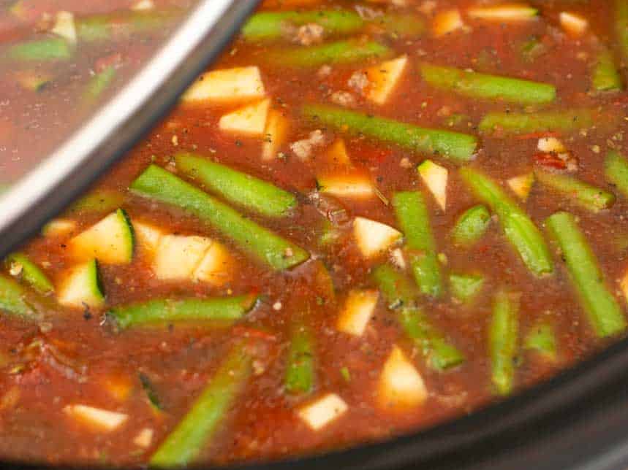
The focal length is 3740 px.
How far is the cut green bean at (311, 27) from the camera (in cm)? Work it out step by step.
Opposite edges: (244, 27), (365, 22)
Physical size ≈ 3.4 cm
Size in pixels = √((365 - 244)² + (27 - 22)²) = 121 px
Depth = focal length · physical size / size in pixels = 3740 · 3.4 / 121 = 105.1 cm
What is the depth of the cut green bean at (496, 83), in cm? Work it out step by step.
Opposite edges: (423, 75), (555, 99)
Physical size ≈ 3.6 cm
Size in pixels = √((555 - 423)² + (99 - 75)²) = 134 px
Depth = focal length · physical size / size in pixels = 3740 · 3.6 / 134 = 100.5 cm
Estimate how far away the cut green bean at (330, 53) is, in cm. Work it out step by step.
Opposite edges: (269, 61), (388, 47)
Physical size ≈ 3.3 cm
Size in pixels = √((388 - 269)² + (61 - 47)²) = 120 px
Depth = focal length · physical size / size in pixels = 3740 · 3.3 / 120 = 102.8 cm
